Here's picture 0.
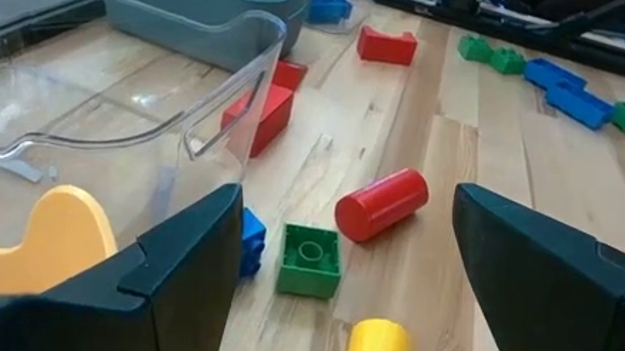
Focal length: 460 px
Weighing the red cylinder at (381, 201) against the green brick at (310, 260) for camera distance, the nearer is the green brick.
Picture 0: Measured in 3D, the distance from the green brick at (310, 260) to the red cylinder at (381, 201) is 2.6 inches.
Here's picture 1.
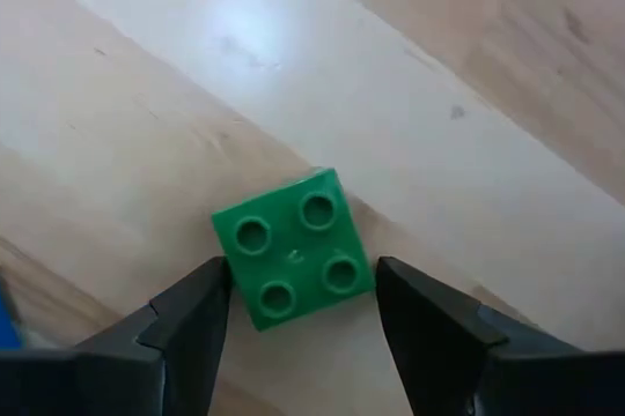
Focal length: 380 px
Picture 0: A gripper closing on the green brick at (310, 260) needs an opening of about 1.2 inches.
